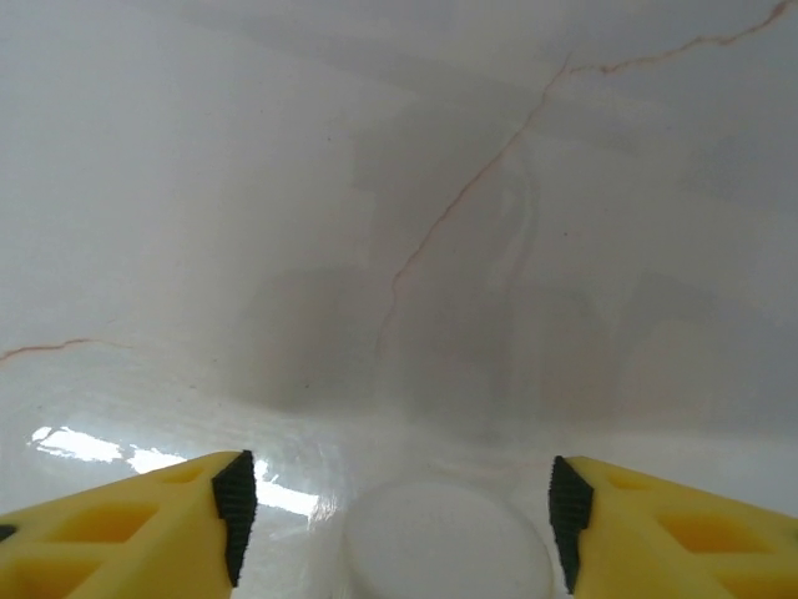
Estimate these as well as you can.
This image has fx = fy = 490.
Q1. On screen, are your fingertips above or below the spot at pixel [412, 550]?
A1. The fingertips appear above the spot at pixel [412, 550] in the image.

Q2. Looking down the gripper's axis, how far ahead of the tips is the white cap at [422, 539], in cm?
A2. Looks like 0.6 cm.

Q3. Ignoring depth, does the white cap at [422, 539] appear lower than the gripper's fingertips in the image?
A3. Yes.

